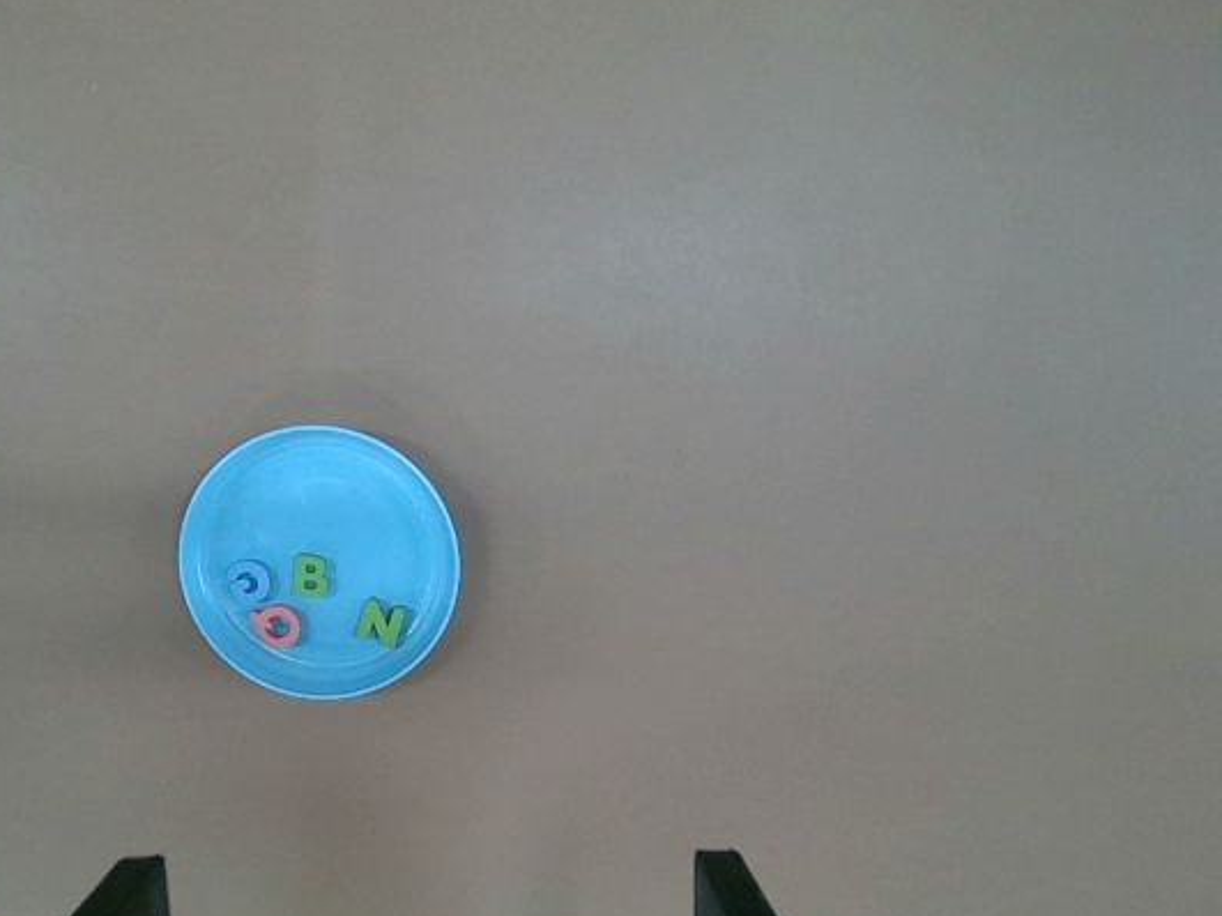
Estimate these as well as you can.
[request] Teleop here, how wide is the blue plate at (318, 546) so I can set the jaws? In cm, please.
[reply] 19.7 cm
